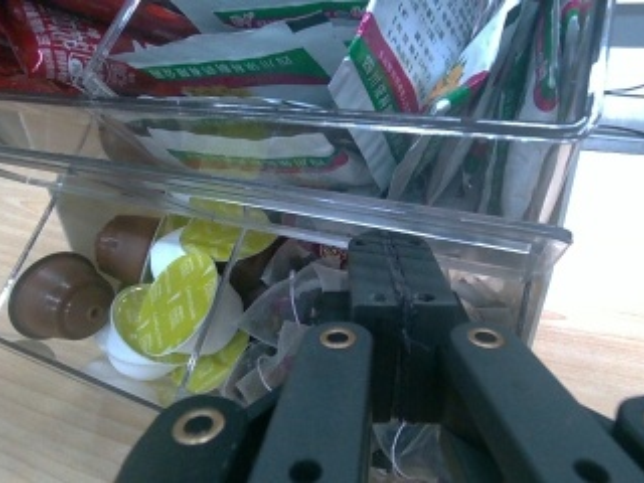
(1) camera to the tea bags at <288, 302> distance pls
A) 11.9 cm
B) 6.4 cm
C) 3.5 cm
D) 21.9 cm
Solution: D
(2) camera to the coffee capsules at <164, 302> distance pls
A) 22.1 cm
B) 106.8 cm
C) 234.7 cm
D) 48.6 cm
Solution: A
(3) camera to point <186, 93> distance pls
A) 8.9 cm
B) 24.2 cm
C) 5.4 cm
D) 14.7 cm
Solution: D
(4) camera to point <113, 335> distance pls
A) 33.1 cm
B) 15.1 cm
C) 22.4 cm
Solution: C
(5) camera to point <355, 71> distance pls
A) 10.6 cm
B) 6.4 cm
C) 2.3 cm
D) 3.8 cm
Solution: A
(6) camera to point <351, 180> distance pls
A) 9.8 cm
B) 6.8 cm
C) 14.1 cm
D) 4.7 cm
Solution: C
